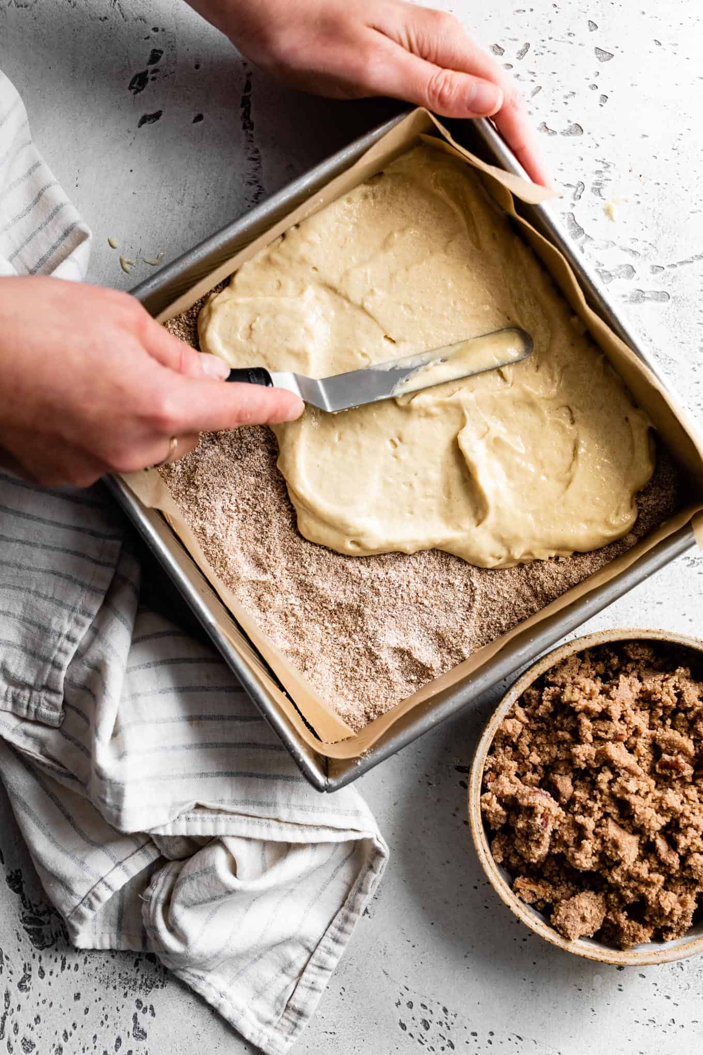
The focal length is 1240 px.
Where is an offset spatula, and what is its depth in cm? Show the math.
Position in the image: (399, 372)
Endpoints: (229, 380), (530, 348)
Span in pixels = √((530 − 229)² + (380 − 348)²) = 303 px
True span ≈ 14.5 cm
Distance = focal length × true span / span in pixels = 1240 × 14.5 / 303 = 59.3 cm
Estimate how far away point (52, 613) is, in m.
0.621
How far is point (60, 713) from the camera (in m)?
0.628
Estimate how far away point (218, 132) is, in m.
0.651
